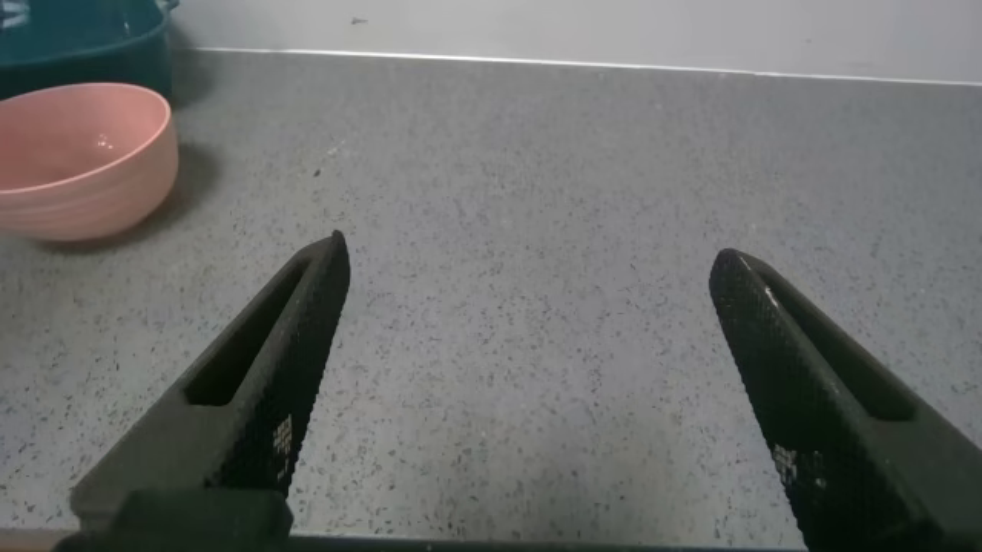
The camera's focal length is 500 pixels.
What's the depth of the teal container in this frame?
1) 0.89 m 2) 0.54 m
2) 0.54 m

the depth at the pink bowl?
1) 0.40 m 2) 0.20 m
1) 0.40 m

